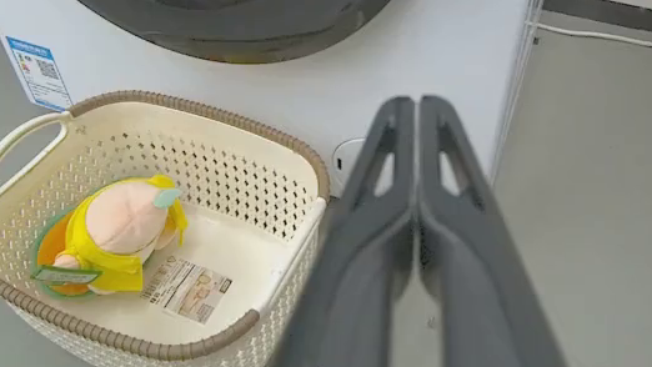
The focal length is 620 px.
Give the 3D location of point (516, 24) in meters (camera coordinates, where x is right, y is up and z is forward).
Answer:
(0.148, 0.123, 0.454)

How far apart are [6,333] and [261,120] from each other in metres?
0.323

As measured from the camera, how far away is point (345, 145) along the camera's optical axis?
639 mm

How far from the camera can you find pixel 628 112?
2.756 feet

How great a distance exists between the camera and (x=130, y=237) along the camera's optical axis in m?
0.584

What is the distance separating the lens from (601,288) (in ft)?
2.181

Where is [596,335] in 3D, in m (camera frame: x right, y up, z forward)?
(0.277, -0.156, 0.632)

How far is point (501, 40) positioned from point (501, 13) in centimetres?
2.6

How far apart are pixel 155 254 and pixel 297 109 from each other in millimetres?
223

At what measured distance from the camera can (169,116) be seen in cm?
67.2

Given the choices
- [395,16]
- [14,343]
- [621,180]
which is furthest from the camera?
[621,180]

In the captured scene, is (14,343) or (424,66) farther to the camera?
(14,343)

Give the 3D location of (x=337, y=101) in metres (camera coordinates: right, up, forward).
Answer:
(0.012, 0.080, 0.600)

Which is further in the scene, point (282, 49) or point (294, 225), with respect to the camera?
point (294, 225)

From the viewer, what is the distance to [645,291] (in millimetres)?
659

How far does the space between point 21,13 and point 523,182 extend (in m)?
0.627

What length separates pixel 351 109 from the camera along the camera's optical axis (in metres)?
0.600

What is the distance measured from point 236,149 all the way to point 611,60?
0.624 metres

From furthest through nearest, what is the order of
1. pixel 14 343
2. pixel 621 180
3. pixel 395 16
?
pixel 621 180, pixel 14 343, pixel 395 16

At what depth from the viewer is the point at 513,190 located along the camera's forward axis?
2.482ft

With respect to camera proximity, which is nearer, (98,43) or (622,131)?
(98,43)

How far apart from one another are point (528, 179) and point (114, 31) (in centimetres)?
51.8

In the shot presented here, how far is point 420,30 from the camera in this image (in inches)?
19.57
